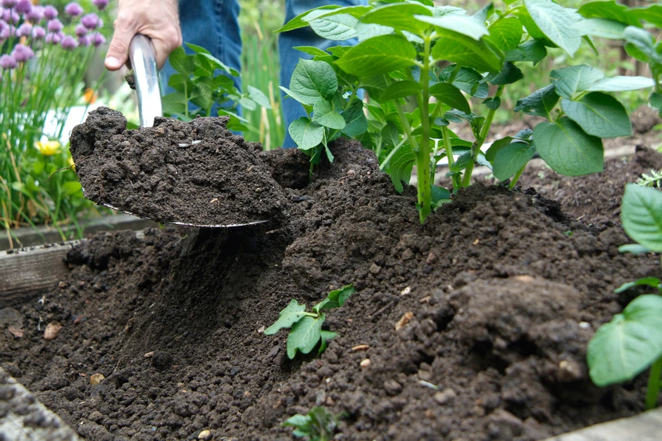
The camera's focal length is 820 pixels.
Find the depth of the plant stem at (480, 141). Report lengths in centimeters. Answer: 78.8
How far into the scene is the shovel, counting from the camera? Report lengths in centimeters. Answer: 96.8
